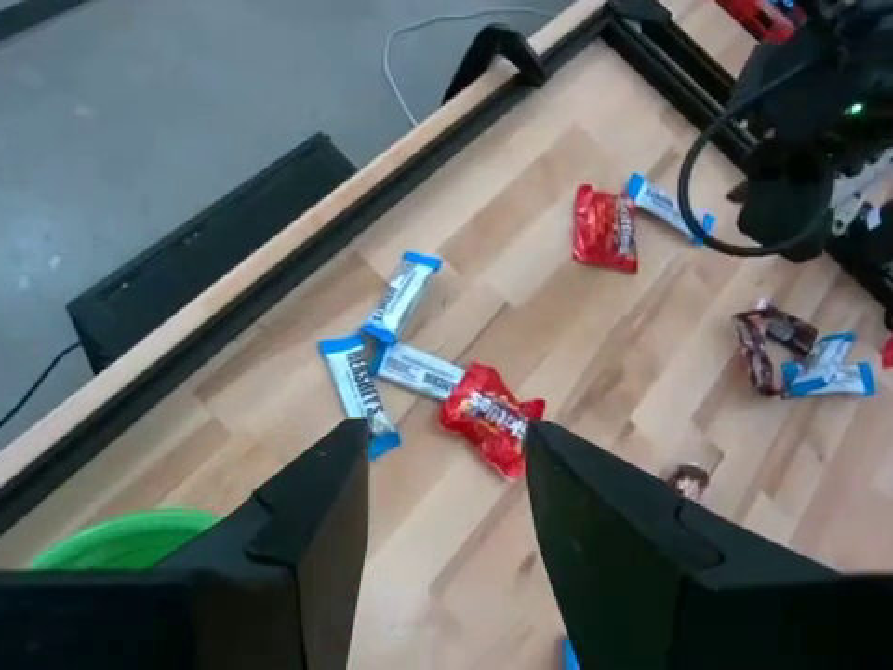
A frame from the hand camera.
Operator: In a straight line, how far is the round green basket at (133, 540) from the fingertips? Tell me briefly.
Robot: Around 9.3 in to the round green basket.
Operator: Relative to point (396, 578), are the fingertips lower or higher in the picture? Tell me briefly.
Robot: The fingertips are higher in the picture.
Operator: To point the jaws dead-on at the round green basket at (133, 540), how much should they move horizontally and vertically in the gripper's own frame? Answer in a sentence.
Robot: Move the gripper 5.4 in left and 5.2 in down.
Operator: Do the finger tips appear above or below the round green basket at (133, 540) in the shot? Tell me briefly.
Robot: In the shot, the finger tips are above the round green basket at (133, 540).
